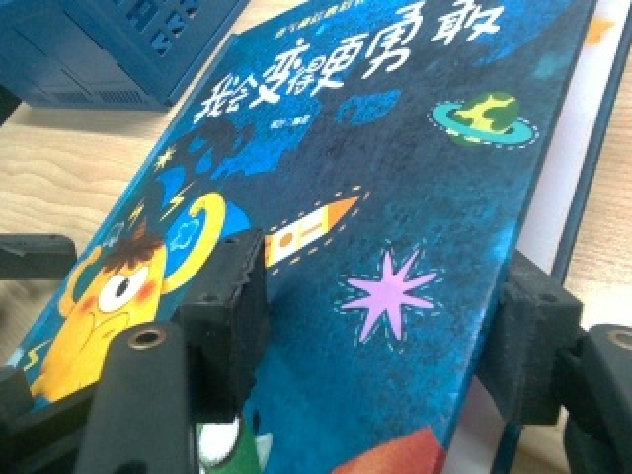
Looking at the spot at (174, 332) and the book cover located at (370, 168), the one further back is the book cover located at (370, 168).
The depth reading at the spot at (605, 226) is 11.8 cm.
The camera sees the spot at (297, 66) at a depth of 20.8 cm.
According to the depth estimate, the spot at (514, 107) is 9.9 cm from the camera.
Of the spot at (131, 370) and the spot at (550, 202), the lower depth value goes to the spot at (131, 370).
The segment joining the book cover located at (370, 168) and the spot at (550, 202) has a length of 5.4 cm.
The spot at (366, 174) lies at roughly 12.3 cm from the camera.
